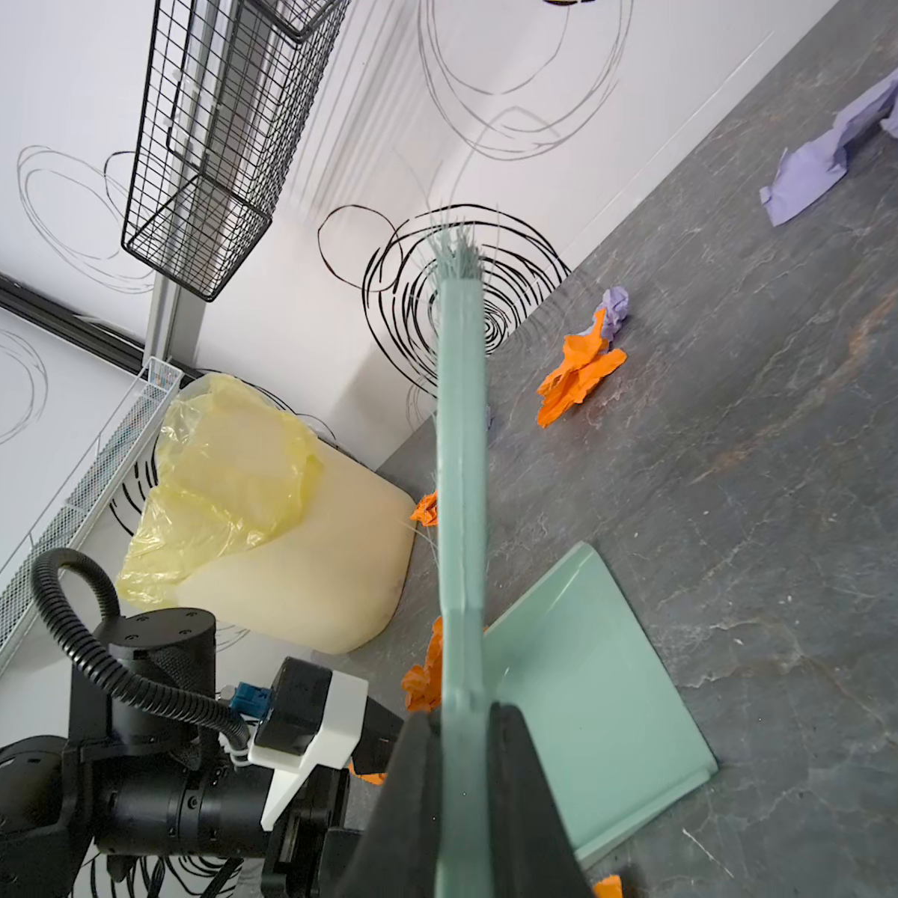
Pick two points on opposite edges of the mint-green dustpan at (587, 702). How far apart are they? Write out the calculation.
Actual size ≈ 15.4 cm
Edge pixels: (526, 592), (651, 818)
Size in the image = √((651 - 526)² + (818 - 592)²) = 258 px
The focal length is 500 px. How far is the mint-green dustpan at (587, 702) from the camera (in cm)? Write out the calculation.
Distance from the camera = focal length × actual size / size in the image = 500 × 15.4 / 258 = 29.8 cm
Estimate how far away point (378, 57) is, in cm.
49.6
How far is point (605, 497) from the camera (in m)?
0.344
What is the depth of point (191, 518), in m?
0.468
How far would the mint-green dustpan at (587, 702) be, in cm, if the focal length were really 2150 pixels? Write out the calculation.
Distance from the camera = focal length × actual size / size in the image = 2150 × 15.4 / 258 = 128.3 cm
